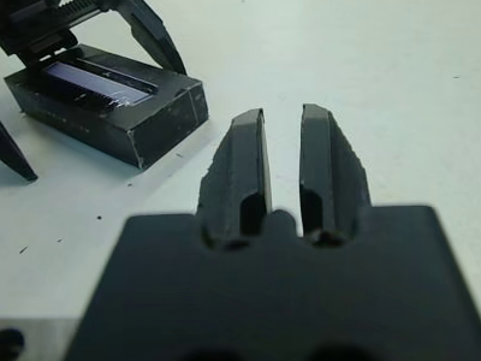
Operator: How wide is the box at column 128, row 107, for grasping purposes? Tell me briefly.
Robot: Around 2.3 inches across.
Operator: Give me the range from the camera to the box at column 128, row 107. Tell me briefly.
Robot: 7.5 inches, roughly.
